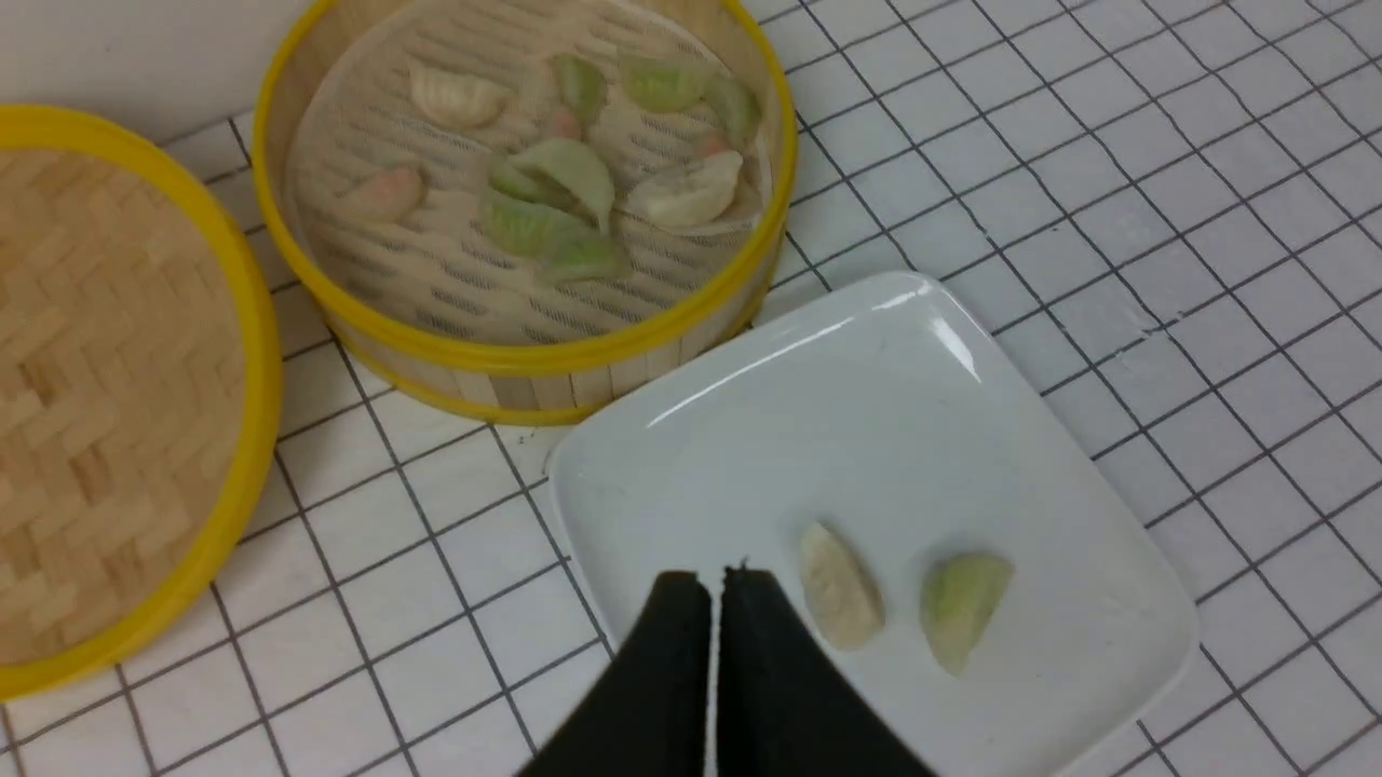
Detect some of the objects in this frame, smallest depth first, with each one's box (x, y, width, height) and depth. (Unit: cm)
white dumpling: [799, 522, 86, 129], 42.4 cm
green dumpling: [921, 553, 93, 123], 42.7 cm
bamboo steamer basket: [0, 106, 281, 593], 44.4 cm
bamboo steamer basket: [253, 0, 544, 425], 46.3 cm
white dumpling: [626, 150, 118, 79], 47.8 cm
white square plate: [550, 273, 647, 504], 48.4 cm
white dumpling: [409, 59, 104, 71], 49.9 cm
green dumpling: [704, 74, 57, 78], 50.4 cm
green dumpling: [548, 53, 59, 71], 51.4 cm
green dumpling: [619, 53, 97, 60], 51.5 cm

